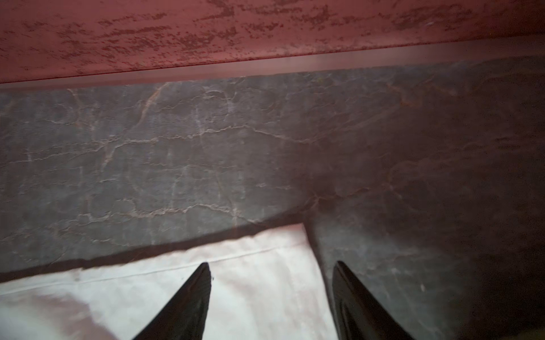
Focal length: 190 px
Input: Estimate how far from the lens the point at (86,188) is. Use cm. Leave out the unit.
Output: 21.4
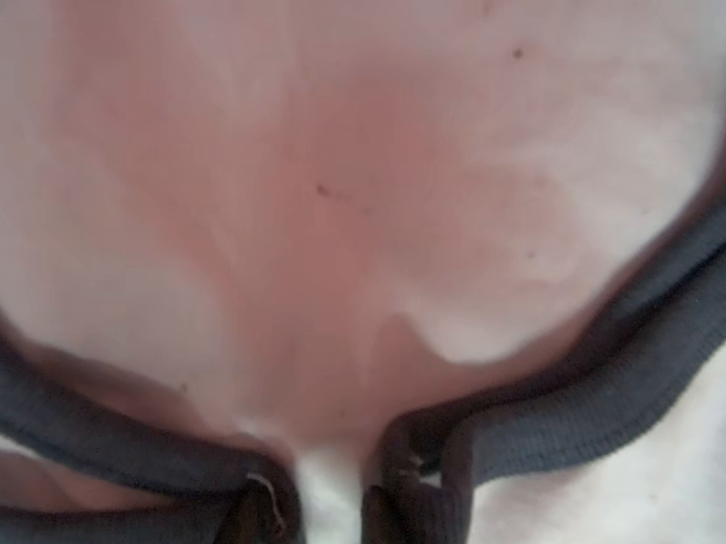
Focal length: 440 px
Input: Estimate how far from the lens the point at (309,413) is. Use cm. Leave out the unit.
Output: 9.7
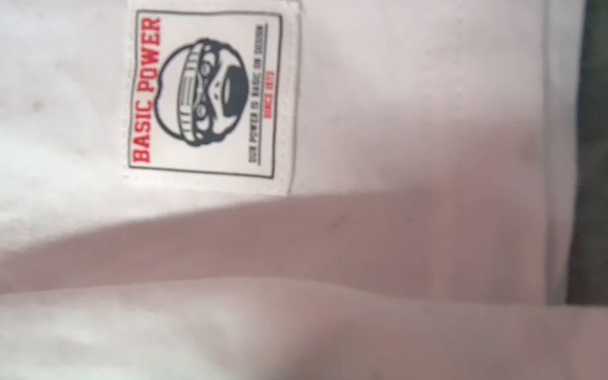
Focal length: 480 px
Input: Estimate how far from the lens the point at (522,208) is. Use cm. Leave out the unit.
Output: 9.4
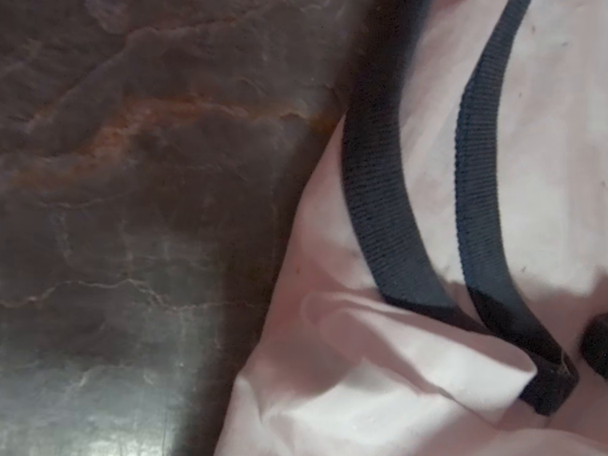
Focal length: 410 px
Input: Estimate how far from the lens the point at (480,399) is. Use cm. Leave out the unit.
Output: 12.9
